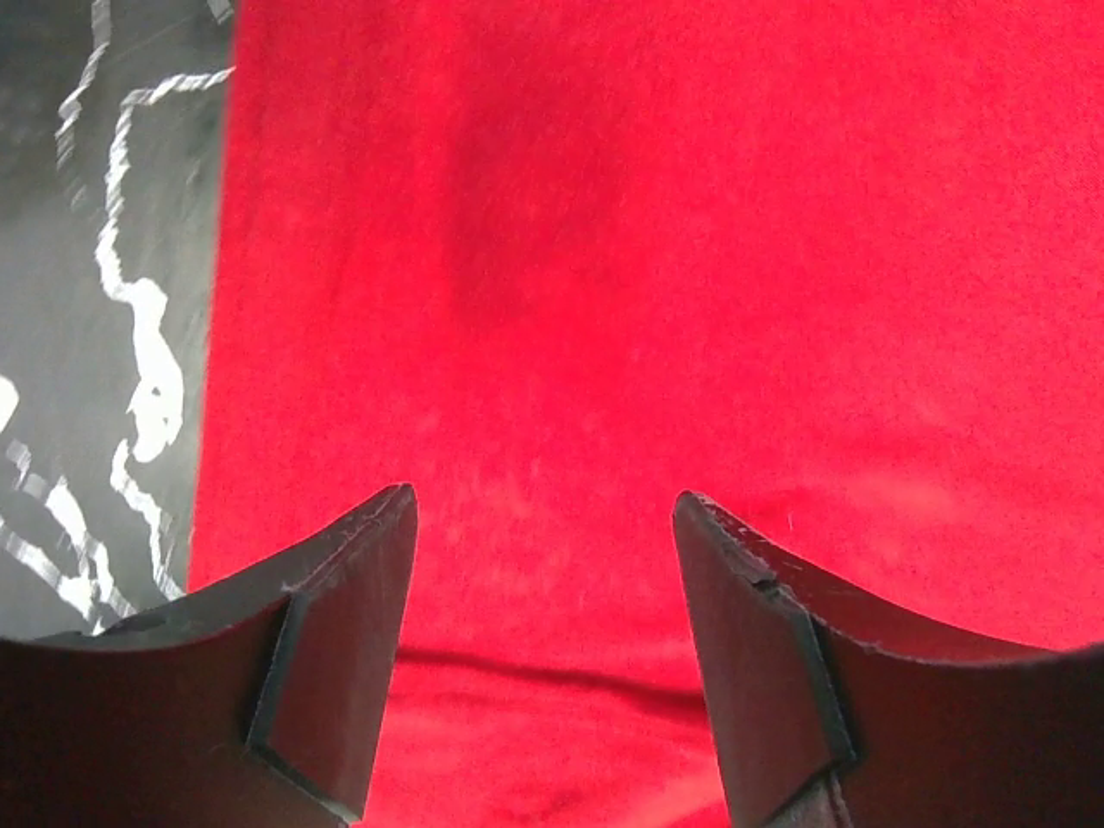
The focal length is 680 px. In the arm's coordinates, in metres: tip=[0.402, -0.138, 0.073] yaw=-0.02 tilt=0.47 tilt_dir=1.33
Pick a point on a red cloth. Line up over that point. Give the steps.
Red cloth: at (573, 263)
Spot straight below the gripper: (527, 407)
Gap right in the image ~ 0.013 m
Gap up in the image ~ 0.043 m
Image right, in the arm's axes = (cos(yaw), sin(yaw)) = (cos(-0.02), sin(-0.02)) = (1.000, -0.020)
Image up, in the arm's axes = (-sin(yaw), cos(yaw)) = (0.020, 1.000)
Move = gap right * image right + gap up * image up = 0.013 * (1.000, -0.020) + 0.043 * (0.020, 1.000) = (0.014, 0.043) m
Goal = tip + move = (0.402, -0.138) + (0.014, 0.043) = (0.416, -0.095) m
Length of the move = sqrt(0.014**2 + 0.043**2) = 0.045 m
Lined up before the move (within 0.02 m)? 0.045 >= 0.02, so no
